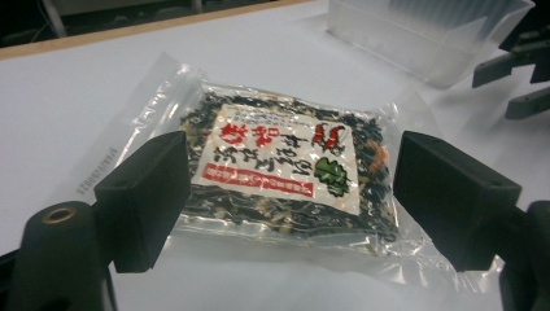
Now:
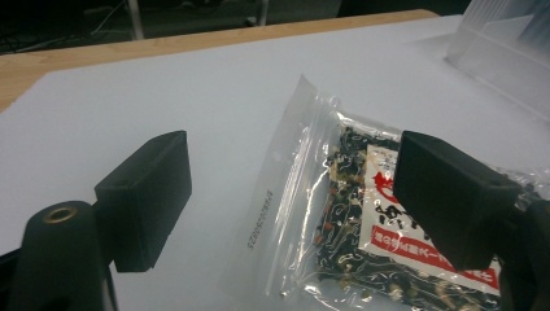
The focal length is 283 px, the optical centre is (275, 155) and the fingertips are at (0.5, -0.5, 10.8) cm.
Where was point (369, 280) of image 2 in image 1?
[197, 206]
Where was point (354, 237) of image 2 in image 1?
[189, 175]
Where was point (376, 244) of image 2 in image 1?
[207, 177]
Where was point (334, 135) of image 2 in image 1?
[193, 99]
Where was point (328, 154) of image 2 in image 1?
[183, 115]
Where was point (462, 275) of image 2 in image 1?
[281, 190]
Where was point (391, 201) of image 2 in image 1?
[231, 144]
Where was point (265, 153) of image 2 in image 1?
[110, 120]
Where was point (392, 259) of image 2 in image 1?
[219, 187]
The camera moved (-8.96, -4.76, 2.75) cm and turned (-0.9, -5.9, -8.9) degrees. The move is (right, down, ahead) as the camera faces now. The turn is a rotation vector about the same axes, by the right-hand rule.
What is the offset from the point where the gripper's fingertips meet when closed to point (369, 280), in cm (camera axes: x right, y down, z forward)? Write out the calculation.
Same point in image 1: (197, 206)
Lens distortion: small
With the camera's turn undone = (197, 206) rotated by (0.9, 5.9, 8.9) degrees = (221, 190)
Parallax in x = 221 - 369 = -148 px
Pixels from centre = 221 - 275 = -54 px
Depth = (focal length * move right - pixels from centre * move ahead) / parallax = (283 * (-8.96) - (-54) * 2.75) / (-148) = (-2535.68 - (-148.5)) / (-148) = -2387.18 / (-148) = 16.1 cm
Right of the camera = (x - centre x) * depth / focal length = (369 - 275) * 16.1 / 283 = 5.3 cm
Down from the camera = (y - centre y) * depth / focal length = (280 - 155) * 16.1 / 283 = 7.1 cm
From the fingertips = (right, down, depth) - fingertips = (5.3, 7.1, 16.1) - (0.5, -0.5, 10.8) = (4.8, 7.6, 5.3) cm
Between the fingers? no
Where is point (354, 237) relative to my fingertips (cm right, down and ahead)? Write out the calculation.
Same point in image 1: (189, 175)
Lens distortion: small
With the camera's turn undone = (189, 175) rotated by (0.9, 5.9, 8.9) degrees = (218, 159)
Parallax in x = 218 - 354 = -136 px
Pixels from centre = 218 - 275 = -57 px
Depth = (focal length * move right - pixels from centre * move ahead) / parallax = (283 * (-8.96) - (-57) * 2.75) / (-136) = (-2535.68 - (-156.75)) / (-136) = -2378.93 / (-136) = 17.5 cm
Right of the camera = (x - centre x) * depth / focal length = (354 - 275) * 17.5 / 283 = 4.9 cm
Down from the camera = (y - centre y) * depth / focal length = (237 - 155) * 17.5 / 283 = 5.1 cm
From the fingertips = (right, down, depth) - fingertips = (4.9, 5.1, 17.5) - (0.5, -0.5, 10.8) = (4.4, 5.6, 6.7) cm
Between the fingers? no
